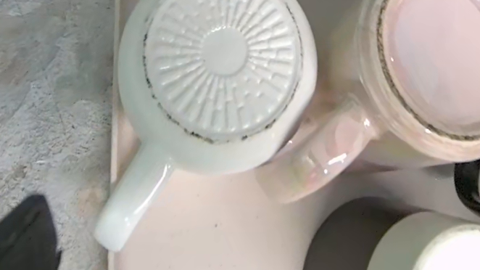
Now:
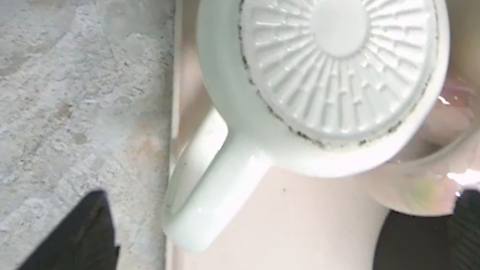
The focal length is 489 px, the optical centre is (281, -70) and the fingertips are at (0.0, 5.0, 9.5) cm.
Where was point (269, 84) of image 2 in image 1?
[169, 97]
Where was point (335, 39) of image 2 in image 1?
[221, 62]
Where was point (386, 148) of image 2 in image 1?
[265, 141]
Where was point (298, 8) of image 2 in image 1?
[191, 41]
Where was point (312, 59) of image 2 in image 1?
[203, 77]
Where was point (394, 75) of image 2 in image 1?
[269, 85]
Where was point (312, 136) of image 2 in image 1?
[203, 134]
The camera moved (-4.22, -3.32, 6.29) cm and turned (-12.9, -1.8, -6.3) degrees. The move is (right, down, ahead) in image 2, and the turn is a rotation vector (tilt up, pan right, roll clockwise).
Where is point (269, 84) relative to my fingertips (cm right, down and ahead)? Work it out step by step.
Same point in image 1: (169, 97)
Lens distortion: small
With the camera's turn undone = (169, 97) rotated by (12.9, 1.8, 6.3) degrees = (179, -31)
Shift in y = -31 - 84 = -115 px
Pixels from centre = -31 - (-70) = 39 px
Depth = (focal length * move down - pixels from centre * move ahead) / shift = (489 * (-3.32) - 39 * 6.29) / (-115) = (-1623.48 - 245.31) / (-115) = -1868.79 / (-115) = 16.3 cm
Right of the camera ≈ -0.4 cm
Down from the camera ≈ 4.8 cm
Offset = (right, down, depth) - fingertips = (-0.4, 4.8, 16.3) - (0.0, 5.0, 9.5) = (-0.4, -0.2, 6.8) cm
Would the fingertips close on that exact spot? no
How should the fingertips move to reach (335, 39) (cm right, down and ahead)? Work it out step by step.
Same point in image 1: (221, 62)
Lens distortion: small
With the camera's turn undone = (221, 62) rotated by (12.9, 1.8, 6.3) degrees = (231, -57)
Shift in x = 231 - 335 = -104 px
Pixels from centre = 231 - 281 = -50 px
Depth = (focal length * move right - pixels from centre * move ahead) / shift = (489 * (-4.22) - (-50) * 6.29) / (-104) = (-2063.58 - (-314.5)) / (-104) = -1749.08 / (-104) = 16.8 cm
Right of the camera ≈ 1.9 cm
Down from the camera ≈ 3.5 cm
Offset = (right, down, depth) - fingertips = (1.9, 3.5, 16.8) - (0.0, 5.0, 9.5) = (1.9, -1.5, 7.3) cm
Would the fingertips close on that exact spot? no
